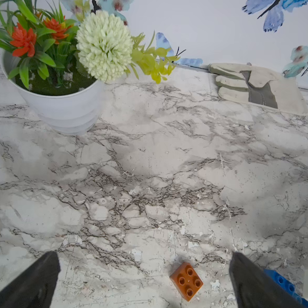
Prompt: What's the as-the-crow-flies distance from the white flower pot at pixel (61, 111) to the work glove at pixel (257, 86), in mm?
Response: Looks like 457 mm.

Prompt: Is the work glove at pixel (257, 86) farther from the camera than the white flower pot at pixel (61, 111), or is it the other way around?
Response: Probably the work glove.

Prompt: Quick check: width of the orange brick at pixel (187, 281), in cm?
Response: 3.4 cm or so.

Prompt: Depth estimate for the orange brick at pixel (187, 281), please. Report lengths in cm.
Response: I'd say 24.1 cm.

